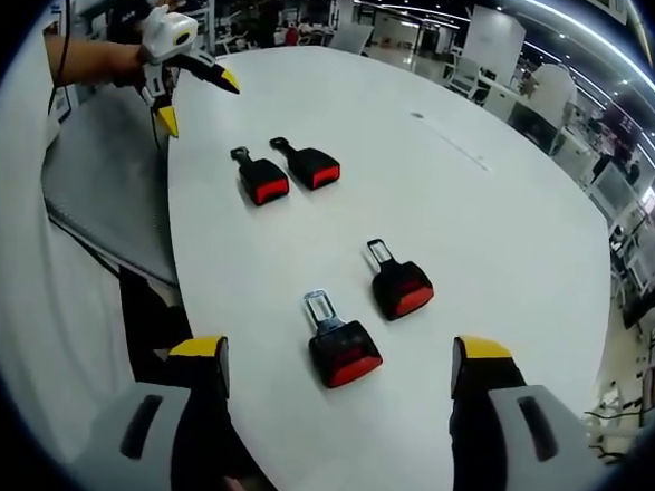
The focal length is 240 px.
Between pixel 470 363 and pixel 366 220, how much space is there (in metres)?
0.244

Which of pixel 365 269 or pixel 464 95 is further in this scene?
pixel 464 95

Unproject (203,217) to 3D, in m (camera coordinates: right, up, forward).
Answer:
(-0.161, 0.036, 0.276)

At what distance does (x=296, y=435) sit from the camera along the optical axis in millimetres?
143

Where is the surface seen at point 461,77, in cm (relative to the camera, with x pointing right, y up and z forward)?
(173.6, 216.9, 211.6)

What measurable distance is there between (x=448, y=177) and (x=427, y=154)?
8.0 centimetres

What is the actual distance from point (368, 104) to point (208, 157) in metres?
0.453

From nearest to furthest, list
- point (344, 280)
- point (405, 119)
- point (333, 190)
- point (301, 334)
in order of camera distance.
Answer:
1. point (301, 334)
2. point (344, 280)
3. point (333, 190)
4. point (405, 119)

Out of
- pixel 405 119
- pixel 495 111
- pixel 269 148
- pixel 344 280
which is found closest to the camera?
pixel 344 280

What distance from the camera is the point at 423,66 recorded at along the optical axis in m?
2.921

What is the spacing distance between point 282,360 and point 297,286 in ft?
0.249

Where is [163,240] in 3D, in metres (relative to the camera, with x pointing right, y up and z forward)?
(-0.213, 0.006, 0.254)

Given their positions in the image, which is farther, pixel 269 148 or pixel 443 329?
pixel 269 148

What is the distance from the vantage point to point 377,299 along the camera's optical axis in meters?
0.225

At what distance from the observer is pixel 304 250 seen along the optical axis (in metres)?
0.259

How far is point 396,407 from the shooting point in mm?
163

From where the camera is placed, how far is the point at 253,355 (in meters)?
0.183

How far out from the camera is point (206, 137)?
1.342ft

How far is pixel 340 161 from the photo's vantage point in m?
0.380

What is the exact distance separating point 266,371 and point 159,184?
35.1cm

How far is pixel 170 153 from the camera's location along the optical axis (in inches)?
14.45

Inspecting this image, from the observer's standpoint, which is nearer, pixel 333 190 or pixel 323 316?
pixel 323 316

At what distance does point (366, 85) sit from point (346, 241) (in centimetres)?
68.5
